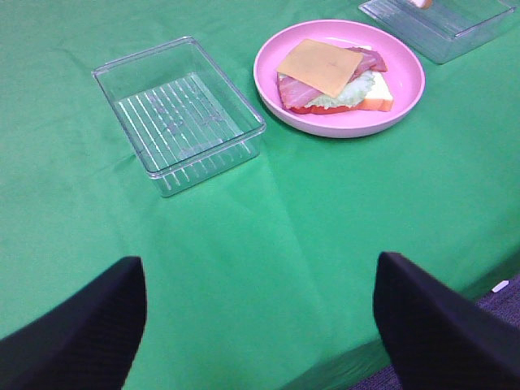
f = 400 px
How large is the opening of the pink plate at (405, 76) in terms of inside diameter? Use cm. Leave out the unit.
19.5
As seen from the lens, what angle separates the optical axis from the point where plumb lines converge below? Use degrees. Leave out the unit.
35
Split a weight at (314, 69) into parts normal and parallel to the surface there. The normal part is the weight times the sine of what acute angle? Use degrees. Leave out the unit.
89
